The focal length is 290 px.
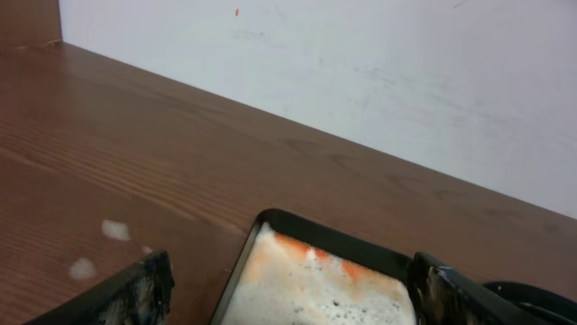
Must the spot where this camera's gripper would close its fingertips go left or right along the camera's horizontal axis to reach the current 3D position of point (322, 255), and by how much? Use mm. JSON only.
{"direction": "right", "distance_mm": 35}

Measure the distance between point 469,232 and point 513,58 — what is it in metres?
0.31

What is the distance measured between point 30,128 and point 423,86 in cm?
60.7

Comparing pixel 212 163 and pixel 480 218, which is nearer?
pixel 212 163

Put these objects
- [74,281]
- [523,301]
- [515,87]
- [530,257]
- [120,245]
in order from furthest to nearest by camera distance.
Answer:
[515,87], [530,257], [523,301], [120,245], [74,281]

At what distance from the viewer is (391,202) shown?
46.7 cm

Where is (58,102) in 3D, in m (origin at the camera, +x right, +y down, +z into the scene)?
(-0.335, -0.087, 0.418)

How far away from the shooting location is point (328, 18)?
51.5 cm

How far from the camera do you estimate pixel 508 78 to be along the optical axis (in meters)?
0.52

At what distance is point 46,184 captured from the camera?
0.963 feet

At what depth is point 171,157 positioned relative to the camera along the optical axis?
0.39 metres

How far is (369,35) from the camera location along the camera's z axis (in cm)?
51.8

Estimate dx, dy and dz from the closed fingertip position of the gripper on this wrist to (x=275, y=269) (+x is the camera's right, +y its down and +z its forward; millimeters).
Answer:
(-13, 67, 184)

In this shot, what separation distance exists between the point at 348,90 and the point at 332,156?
0.14m

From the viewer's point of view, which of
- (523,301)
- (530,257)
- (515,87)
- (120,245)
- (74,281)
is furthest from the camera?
(515,87)

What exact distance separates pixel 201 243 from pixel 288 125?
34.6 centimetres

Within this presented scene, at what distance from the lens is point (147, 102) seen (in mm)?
498

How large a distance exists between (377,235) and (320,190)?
0.10m

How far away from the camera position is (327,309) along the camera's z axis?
262mm

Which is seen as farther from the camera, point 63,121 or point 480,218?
point 480,218

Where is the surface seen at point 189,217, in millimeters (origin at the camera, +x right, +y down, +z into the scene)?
(-109, 58, 316)

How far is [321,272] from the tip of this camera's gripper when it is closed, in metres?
0.21

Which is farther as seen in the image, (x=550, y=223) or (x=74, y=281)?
(x=550, y=223)

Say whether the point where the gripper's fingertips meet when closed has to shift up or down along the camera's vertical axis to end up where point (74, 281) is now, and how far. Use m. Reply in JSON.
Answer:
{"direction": "down", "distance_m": 0.058}

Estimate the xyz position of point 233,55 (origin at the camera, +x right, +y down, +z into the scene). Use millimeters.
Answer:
(-111, -208, 566)

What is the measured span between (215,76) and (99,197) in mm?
360

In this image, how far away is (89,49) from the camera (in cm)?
60.1
